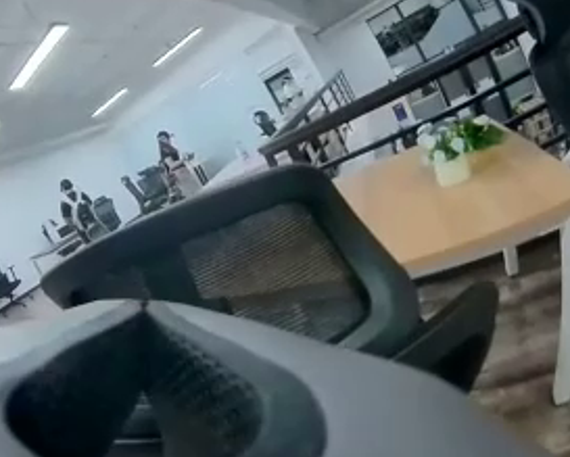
Operator: the camera and the spot at pixel <299, 140> less than 100 centimetres apart?
Robot: no
Operator: Between the spot at pixel <406, 188> and the spot at pixel <143, 266>, which is at greater depth?
Robot: spot at pixel <406, 188>
Operator: Which one is farther, camera-wise: the spot at pixel <295, 178> or the spot at pixel <21, 15>?
Robot: spot at pixel <21, 15>
Operator: Tell me how far into the scene the spot at pixel <408, 170> sits, measured from the camera. Report lengths in centimeters. Just the number.
Robot: 127.2
Operator: In the actual world, the spot at pixel <143, 266> is how far from the spot at pixel <383, 234> (centimeters)? Just the number.
Robot: 84.5
Operator: For the log: distance between the spot at pixel <21, 15> and the spot at pixel <408, 170> (centimeters)? Just the number.
Robot: 410.8
Operator: What is the Euclidean distance between the spot at pixel <299, 140> and the spot at pixel <406, 188> (centimeters)? Just the number.
Robot: 75.1
